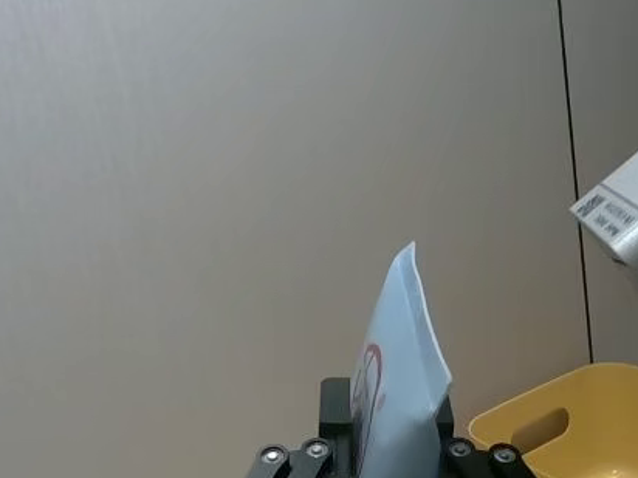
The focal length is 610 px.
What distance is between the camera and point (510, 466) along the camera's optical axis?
14.4 cm

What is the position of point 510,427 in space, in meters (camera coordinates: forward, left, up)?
(0.544, -0.178, -0.176)

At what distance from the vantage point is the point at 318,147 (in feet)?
1.516

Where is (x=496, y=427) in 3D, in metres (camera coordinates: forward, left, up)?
(0.535, -0.162, -0.172)

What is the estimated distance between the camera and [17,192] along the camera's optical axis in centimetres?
37.9

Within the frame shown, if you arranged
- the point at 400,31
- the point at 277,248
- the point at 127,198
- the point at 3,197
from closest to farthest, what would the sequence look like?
the point at 3,197 → the point at 127,198 → the point at 277,248 → the point at 400,31

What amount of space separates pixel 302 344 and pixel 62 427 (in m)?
0.173

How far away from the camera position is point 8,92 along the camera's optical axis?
14.71 inches

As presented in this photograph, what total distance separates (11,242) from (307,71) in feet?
0.749

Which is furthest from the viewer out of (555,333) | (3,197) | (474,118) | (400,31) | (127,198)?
(555,333)

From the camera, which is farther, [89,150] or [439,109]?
[439,109]

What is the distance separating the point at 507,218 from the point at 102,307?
34.8 cm

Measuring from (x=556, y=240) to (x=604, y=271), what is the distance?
0.258 feet

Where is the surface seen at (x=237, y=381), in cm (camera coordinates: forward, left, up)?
(44.5, 5.9, -10.5)

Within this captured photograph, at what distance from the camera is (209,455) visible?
1.438 ft

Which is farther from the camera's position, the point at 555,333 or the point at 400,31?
the point at 555,333

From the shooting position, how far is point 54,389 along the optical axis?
39.3 centimetres

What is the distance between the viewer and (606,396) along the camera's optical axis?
0.589 metres

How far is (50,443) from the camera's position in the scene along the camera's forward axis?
1.288ft

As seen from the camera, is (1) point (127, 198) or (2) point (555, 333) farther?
(2) point (555, 333)

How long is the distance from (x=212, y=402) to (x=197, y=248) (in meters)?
0.112

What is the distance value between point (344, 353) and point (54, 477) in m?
0.220

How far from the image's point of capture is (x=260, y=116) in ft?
1.449
